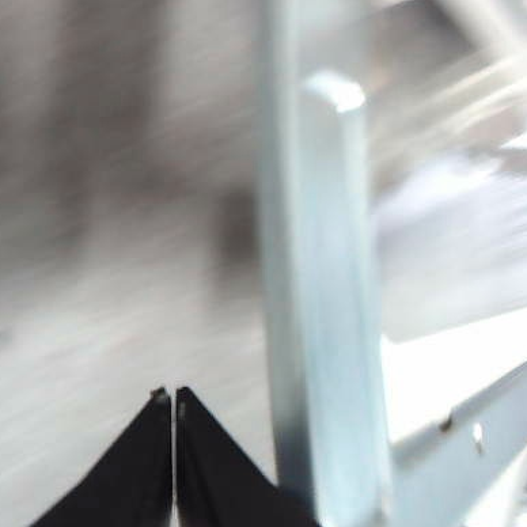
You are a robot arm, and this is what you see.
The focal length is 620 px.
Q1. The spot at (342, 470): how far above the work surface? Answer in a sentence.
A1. It's 68mm up.

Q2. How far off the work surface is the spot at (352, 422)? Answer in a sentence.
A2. It's 65mm up.

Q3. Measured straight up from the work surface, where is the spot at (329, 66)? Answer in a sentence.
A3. It's 18mm up.

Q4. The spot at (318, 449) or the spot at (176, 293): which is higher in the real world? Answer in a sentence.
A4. The spot at (318, 449) is higher.

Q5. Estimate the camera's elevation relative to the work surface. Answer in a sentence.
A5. It's 120mm up.

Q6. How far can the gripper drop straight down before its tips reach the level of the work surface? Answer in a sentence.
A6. I'd estimate 50mm.

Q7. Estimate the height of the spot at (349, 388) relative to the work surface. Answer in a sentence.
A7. It's 62mm up.

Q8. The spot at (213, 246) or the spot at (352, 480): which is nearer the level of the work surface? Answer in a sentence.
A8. The spot at (213, 246) is lower.

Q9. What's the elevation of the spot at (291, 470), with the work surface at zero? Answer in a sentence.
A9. It's 62mm up.

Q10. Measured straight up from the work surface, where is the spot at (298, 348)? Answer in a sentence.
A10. Its height is 55mm.

